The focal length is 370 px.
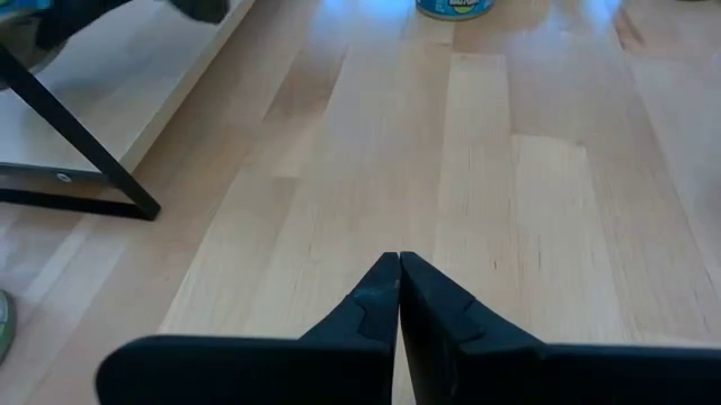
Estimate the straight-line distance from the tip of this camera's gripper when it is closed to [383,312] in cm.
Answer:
4.2

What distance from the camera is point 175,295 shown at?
20.4 cm

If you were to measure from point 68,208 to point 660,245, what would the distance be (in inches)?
14.60

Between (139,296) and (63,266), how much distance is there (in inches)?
2.44

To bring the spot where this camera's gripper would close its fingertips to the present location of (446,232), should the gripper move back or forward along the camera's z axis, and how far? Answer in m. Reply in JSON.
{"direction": "forward", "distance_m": 0.105}

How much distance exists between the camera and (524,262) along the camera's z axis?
199 millimetres

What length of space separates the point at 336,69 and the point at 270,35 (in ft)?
0.31

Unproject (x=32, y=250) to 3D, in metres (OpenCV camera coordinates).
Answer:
(-0.213, 0.028, 0.232)

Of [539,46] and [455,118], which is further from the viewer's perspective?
[539,46]

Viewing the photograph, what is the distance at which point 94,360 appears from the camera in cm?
18.4

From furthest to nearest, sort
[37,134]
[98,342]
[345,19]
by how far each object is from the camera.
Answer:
[345,19], [37,134], [98,342]

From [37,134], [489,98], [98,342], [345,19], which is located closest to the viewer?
[98,342]

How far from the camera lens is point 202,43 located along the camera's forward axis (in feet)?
0.90

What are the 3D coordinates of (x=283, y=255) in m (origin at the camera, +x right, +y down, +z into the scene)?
(-0.047, 0.029, 0.214)

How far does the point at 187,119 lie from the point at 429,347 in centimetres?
28.8

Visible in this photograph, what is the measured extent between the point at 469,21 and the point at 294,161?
22.2 cm

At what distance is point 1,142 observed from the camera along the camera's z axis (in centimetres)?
21.8

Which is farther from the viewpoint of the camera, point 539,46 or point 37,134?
point 539,46

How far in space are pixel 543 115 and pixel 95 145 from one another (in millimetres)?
283

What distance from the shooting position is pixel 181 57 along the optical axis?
0.27 m

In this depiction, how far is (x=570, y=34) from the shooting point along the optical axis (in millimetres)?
318

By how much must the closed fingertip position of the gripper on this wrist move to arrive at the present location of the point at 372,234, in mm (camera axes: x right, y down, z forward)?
(-5, -2, 108)

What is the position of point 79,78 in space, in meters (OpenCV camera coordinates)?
(-0.209, -0.094, 0.265)

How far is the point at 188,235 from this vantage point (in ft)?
0.75

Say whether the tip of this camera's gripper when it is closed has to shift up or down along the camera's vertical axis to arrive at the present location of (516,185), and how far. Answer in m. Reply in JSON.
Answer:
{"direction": "up", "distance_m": 0.033}

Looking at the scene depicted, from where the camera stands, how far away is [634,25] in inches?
12.50

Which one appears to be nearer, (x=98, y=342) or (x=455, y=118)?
(x=98, y=342)
